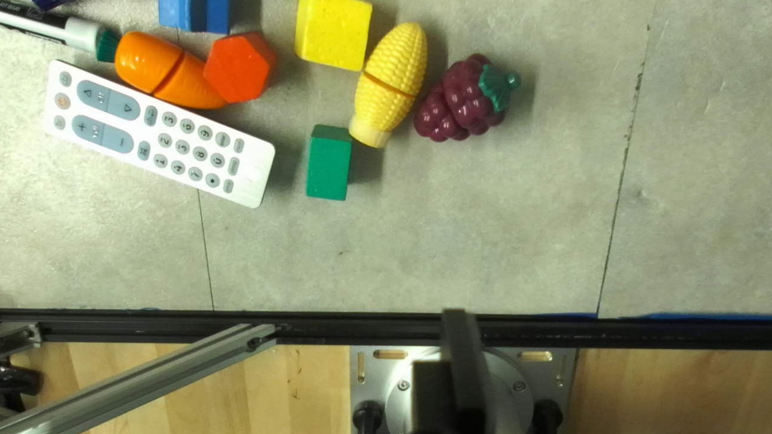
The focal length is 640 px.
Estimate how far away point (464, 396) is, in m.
0.114
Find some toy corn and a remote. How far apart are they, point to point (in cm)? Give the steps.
Toy corn: at (388, 87), depth ≈ 39.2 cm
Remote: at (102, 116), depth ≈ 41.7 cm
Gap across the image ≈ 18.8 cm
Depth gap = 41.7 − 39.2 = 2.5 cm
Straight-line distance = √(gap across the image² + depth gap²) = √(18.8² + 2.5²) = 19.0 cm
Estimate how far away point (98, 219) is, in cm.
47.4
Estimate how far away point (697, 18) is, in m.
0.409
